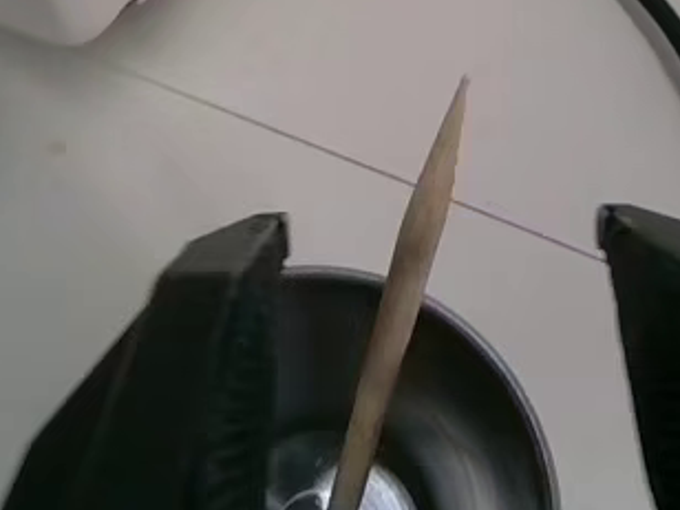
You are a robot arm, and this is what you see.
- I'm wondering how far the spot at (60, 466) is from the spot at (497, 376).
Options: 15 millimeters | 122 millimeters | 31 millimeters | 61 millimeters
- 122 millimeters
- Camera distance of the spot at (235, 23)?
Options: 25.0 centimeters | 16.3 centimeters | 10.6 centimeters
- 25.0 centimeters
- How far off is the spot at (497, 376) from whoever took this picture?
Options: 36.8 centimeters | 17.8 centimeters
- 17.8 centimeters
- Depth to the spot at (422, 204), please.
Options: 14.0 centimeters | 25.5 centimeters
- 14.0 centimeters
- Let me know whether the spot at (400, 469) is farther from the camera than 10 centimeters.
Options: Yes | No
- Yes
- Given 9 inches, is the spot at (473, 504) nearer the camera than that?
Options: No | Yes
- Yes
